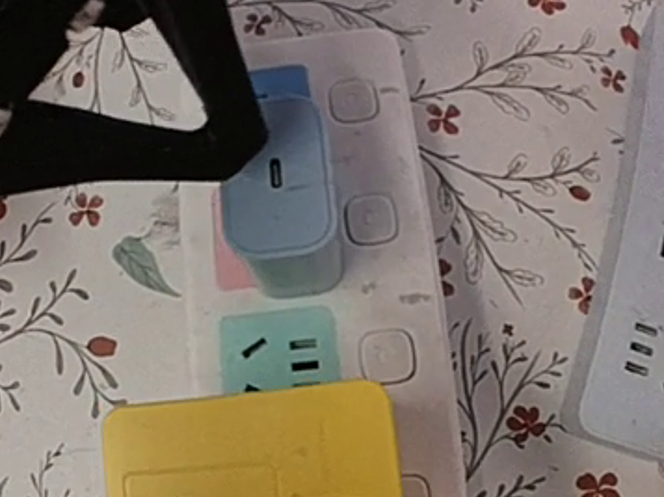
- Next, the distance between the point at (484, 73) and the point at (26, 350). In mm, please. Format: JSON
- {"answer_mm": 205}
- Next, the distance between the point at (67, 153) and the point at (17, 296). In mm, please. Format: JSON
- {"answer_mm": 147}
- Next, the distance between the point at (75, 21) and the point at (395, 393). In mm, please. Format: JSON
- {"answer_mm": 132}
